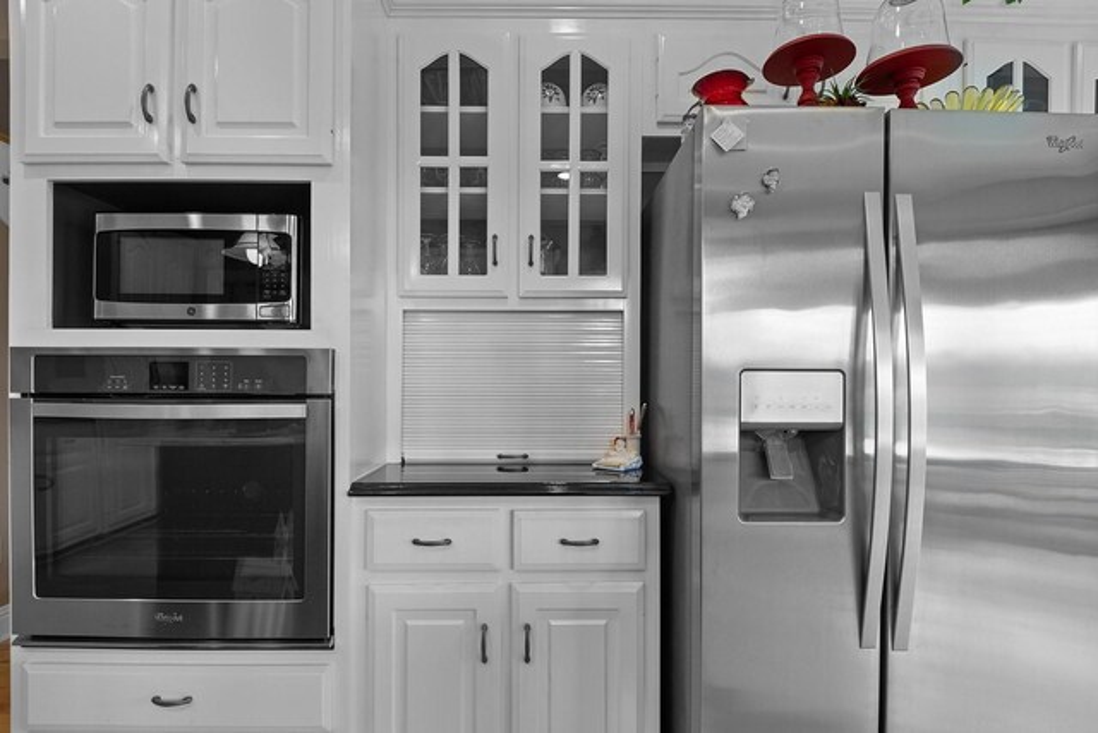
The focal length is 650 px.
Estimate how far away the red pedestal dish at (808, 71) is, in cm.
160.9
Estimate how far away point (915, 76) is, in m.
1.601
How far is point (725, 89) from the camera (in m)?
1.729
